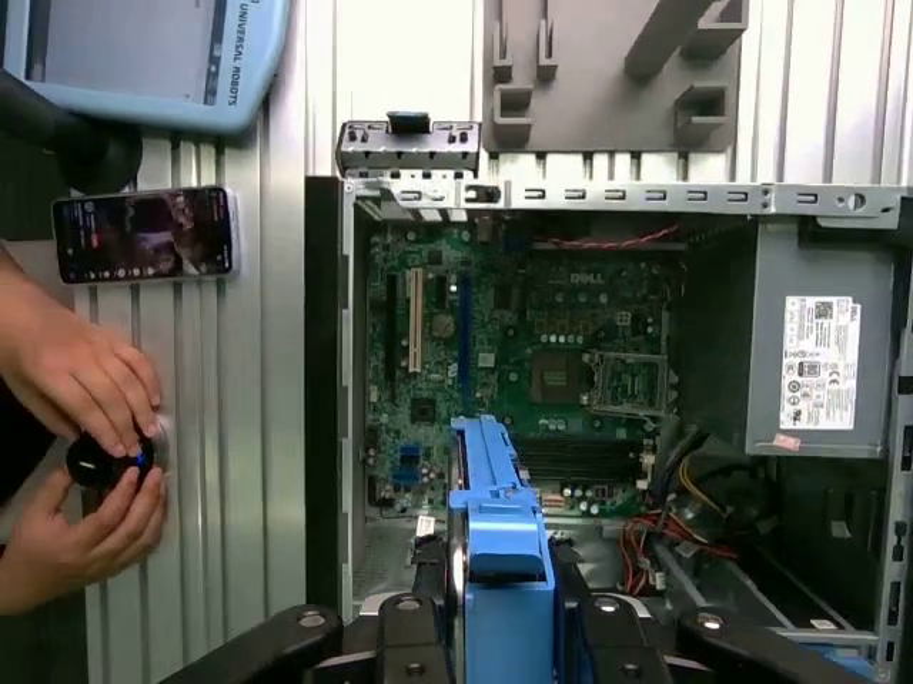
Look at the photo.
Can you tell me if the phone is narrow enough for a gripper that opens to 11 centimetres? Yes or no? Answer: Yes.
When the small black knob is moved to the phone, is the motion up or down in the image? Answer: Up.
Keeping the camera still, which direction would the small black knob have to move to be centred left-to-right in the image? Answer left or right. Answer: Right.
